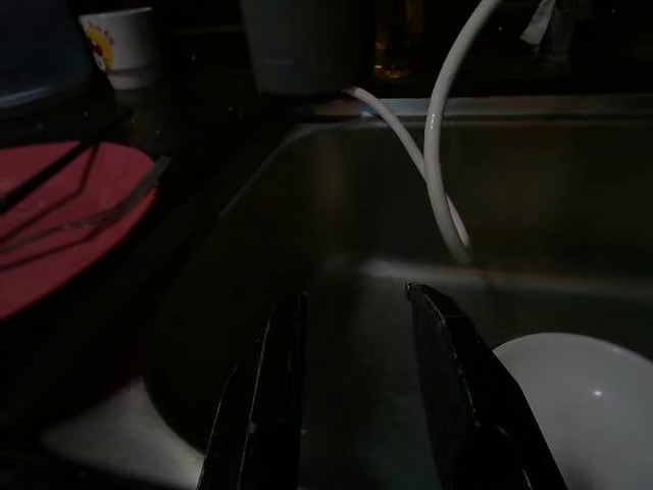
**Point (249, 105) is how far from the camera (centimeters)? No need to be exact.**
Approximately 39 cm

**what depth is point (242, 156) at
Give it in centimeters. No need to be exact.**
Approximately 33 cm

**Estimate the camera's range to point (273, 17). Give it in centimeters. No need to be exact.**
Approximately 37 cm

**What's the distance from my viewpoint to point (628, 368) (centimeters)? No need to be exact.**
Approximately 34 cm

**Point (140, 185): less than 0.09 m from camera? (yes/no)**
No

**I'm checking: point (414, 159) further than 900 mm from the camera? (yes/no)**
No

